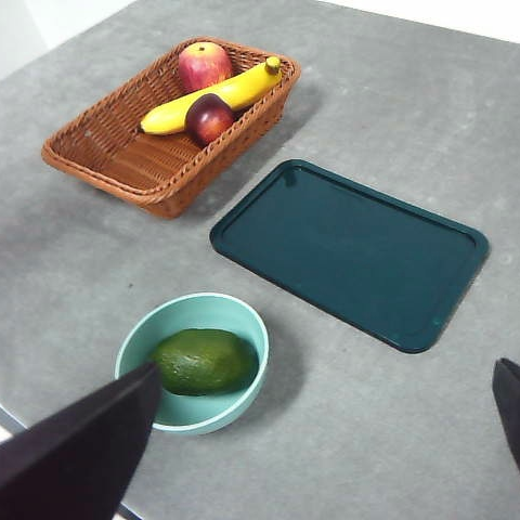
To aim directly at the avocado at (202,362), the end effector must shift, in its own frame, down.
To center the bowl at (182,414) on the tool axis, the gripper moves 11.9 centimeters to the left and 19.2 centimeters down.
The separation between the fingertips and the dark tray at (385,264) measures 37.9 centimeters.
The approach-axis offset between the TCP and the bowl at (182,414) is 22.4 centimeters.
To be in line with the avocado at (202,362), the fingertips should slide 10.0 centimeters to the left.
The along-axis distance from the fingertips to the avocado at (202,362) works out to 22.9 centimeters.
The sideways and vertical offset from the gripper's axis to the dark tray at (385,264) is 5.9 centimeters to the right and 11.4 centimeters down.
